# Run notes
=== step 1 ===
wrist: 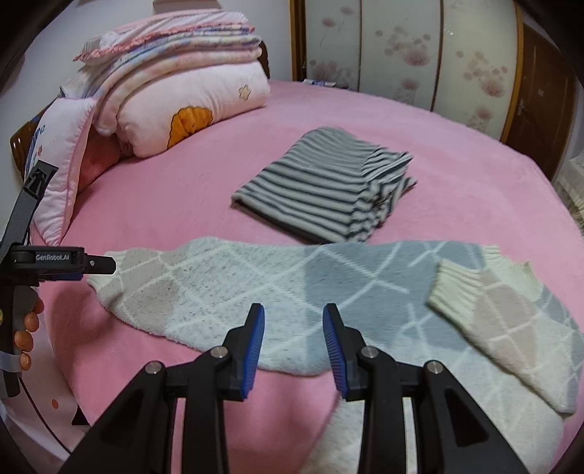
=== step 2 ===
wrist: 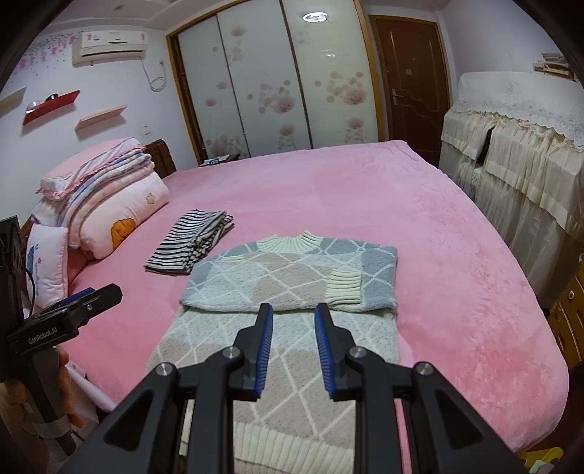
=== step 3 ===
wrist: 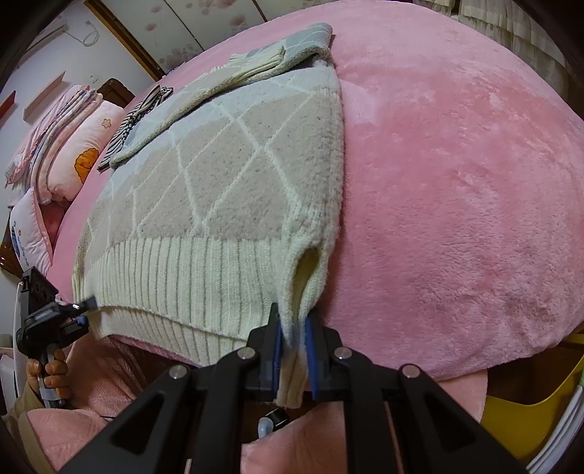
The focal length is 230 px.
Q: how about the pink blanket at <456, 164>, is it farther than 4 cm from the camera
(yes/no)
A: Yes
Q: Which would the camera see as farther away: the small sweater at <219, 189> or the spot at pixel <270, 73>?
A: spot at pixel <270, 73>
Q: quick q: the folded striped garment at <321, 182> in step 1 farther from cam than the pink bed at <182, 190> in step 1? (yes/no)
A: No
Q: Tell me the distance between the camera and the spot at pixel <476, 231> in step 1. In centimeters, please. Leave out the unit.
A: 29.4
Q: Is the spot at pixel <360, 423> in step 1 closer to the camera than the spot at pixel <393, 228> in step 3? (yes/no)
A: No
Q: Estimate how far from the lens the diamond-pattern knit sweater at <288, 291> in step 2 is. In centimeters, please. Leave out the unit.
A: 41.7
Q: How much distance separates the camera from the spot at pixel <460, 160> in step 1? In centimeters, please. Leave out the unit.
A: 49.9
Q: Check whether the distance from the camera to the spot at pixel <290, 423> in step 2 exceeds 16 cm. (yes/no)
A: Yes
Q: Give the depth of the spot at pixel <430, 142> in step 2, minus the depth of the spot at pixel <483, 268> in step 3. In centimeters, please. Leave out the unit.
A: 220.7
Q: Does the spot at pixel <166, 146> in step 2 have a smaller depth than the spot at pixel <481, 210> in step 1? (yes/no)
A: No
